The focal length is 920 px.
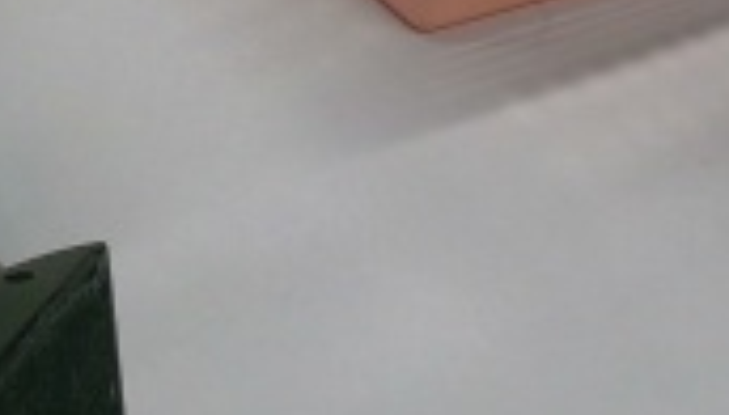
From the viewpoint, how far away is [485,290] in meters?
0.191

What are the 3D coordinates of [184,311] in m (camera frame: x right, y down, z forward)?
(-0.033, 0.020, 0.171)

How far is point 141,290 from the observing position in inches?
6.78

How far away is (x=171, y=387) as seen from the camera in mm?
159

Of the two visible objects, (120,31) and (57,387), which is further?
(120,31)

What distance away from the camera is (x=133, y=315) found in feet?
0.550

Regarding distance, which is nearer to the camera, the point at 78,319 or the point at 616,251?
the point at 78,319

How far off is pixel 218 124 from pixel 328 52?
4.2 cm

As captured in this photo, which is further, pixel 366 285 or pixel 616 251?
pixel 616 251

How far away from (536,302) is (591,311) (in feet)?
0.040

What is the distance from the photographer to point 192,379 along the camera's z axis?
160mm

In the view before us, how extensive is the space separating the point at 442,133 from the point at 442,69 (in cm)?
2.6

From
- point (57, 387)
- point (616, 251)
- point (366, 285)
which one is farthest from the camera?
point (616, 251)

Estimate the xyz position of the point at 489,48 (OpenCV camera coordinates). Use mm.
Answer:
(34, -43, 254)

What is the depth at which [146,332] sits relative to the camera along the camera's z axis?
0.166 m

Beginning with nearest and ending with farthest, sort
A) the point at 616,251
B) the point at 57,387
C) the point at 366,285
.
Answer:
the point at 57,387
the point at 366,285
the point at 616,251

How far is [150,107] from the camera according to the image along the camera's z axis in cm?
20.8

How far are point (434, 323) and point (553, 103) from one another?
0.087 metres

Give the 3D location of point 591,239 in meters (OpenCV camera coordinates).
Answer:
(0.052, 0.007, 0.209)

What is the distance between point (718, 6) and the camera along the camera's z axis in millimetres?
301

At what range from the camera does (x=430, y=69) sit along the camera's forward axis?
0.241 metres

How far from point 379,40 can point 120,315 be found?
111 millimetres
